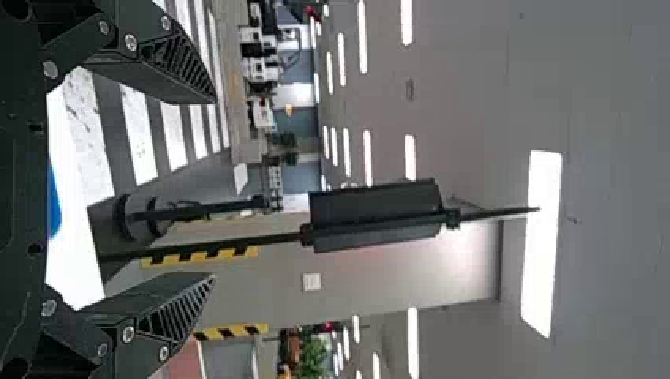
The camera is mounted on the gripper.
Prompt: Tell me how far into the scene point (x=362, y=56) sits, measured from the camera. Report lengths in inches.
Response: I'd estimate 256.3 inches.

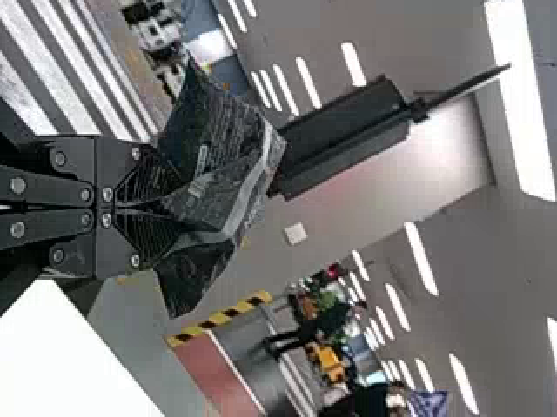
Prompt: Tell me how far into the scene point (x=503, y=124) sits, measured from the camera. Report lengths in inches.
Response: I'd estimate 93.2 inches.

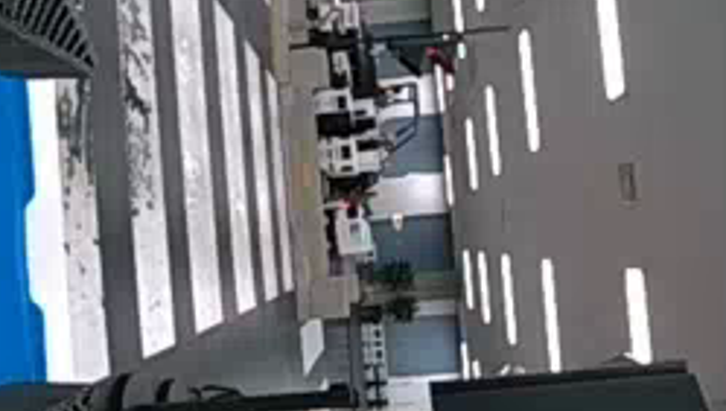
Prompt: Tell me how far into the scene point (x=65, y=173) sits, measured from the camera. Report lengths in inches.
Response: I'd estimate 83.2 inches.

